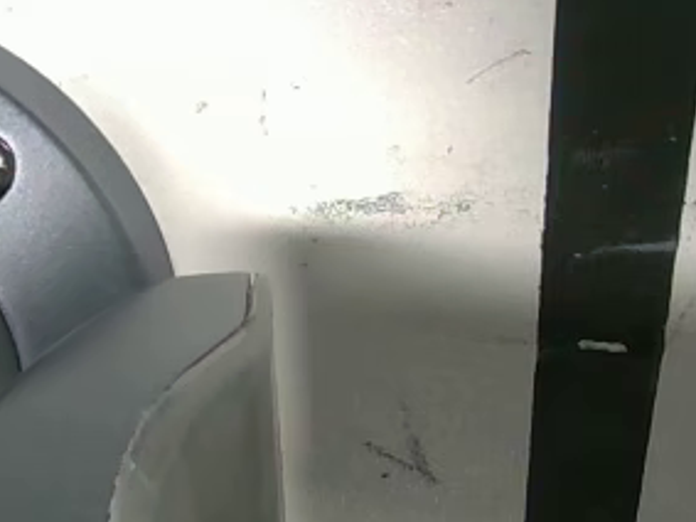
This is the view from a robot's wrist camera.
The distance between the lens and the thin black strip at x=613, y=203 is 6.0 inches.
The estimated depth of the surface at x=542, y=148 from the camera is 5.9 inches.
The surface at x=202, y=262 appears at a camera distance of 6.7 inches.
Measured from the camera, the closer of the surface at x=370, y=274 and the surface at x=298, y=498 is the surface at x=370, y=274.
